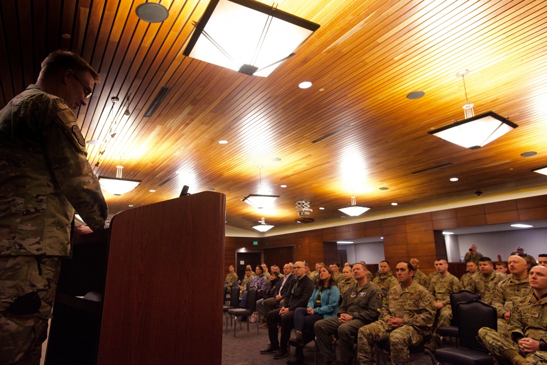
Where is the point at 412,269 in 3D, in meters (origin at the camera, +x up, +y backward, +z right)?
(-1.20, -4.62, 1.91)

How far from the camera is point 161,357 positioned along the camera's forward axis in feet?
3.67

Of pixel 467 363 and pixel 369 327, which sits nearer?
pixel 467 363

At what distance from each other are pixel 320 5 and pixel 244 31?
82 centimetres

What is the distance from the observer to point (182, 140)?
6668mm

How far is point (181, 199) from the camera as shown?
1.26 meters

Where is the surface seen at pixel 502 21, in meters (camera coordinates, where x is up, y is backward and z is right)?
(1.70, -3.54, 2.41)

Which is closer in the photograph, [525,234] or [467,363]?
[467,363]

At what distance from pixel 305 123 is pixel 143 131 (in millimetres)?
2984

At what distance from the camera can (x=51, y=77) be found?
135cm

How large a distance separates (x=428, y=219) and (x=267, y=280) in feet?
21.1

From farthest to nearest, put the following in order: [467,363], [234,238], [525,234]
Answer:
[234,238] > [525,234] > [467,363]

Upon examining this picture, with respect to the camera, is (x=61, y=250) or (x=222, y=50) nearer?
(x=61, y=250)

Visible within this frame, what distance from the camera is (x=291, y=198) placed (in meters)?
11.5

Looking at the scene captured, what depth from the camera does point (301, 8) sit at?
3.42 meters

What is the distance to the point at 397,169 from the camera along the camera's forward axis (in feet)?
27.8

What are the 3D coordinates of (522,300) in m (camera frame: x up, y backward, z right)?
(-1.16, -3.30, 2.45)

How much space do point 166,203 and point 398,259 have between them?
41.2ft

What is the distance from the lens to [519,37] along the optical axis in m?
3.81

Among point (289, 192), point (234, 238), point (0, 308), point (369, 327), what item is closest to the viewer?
point (0, 308)

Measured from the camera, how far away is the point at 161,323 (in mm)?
1140

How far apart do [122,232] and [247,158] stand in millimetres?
6582

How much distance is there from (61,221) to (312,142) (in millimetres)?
5895
